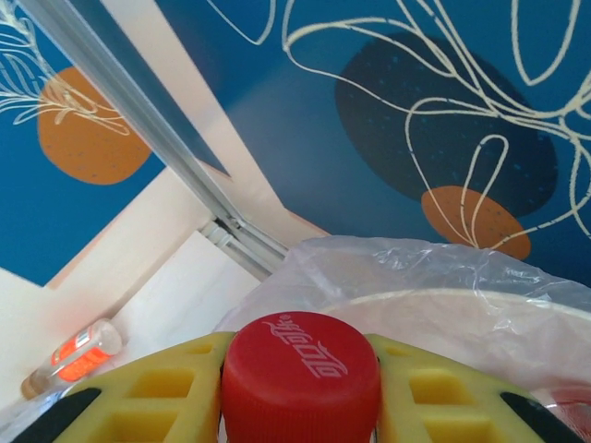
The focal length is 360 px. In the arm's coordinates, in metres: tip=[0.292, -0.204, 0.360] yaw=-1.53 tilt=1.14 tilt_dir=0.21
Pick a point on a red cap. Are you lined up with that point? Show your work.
Red cap: pixel (300, 365)
Where the gripper would land, going straight down: (298, 351)
Gap right in the image ≈ 0.009 m
Gap up in the image ≈ -0.009 m
Image right, in the arm's axes = (cos(yaw), sin(yaw)) = (cos(-1.53), sin(-1.53)) = (0.041, -0.999)
Image up, in the arm's axes = (-sin(yaw), cos(yaw)) = (0.999, 0.041)
Move = gap right × image right + gap up × image up = 0.009 × (0.041, -0.999) + (-0.009) × (0.999, 0.041) = (-0.009, -0.009) m
Target = tip + move = (0.292, -0.204) + (-0.009, -0.009) = (0.283, -0.213) m
Length of the move = √((-0.009)² + (-0.009)²) = 0.013 m
Lined up (within 0.02 m)? 0.013 < 0.02, so yes
